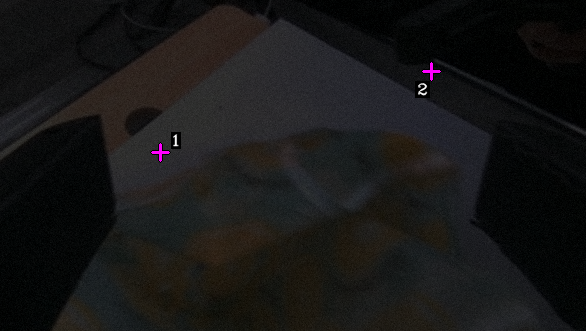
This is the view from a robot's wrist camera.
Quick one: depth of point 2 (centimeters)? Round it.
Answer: Close to 166 cm.
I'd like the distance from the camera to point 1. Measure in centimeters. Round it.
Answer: It's roughly 43 cm from the lens.
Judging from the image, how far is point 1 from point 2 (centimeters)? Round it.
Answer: It's about 144 cm.
